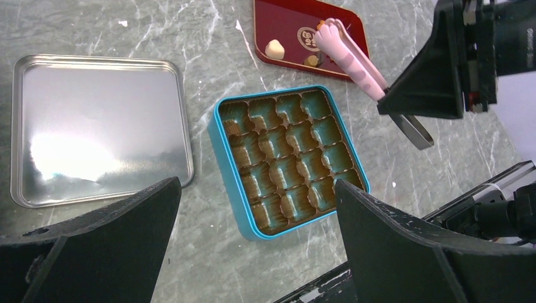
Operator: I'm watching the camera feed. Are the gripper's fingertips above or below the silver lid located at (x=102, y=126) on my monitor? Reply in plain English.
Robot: In the picture, the gripper's fingertips are below the silver lid located at (x=102, y=126).
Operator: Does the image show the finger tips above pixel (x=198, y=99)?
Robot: No.
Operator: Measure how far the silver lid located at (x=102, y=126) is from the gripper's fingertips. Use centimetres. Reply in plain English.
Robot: Distance from the fingertips to the silver lid located at (x=102, y=126): 27.9cm.
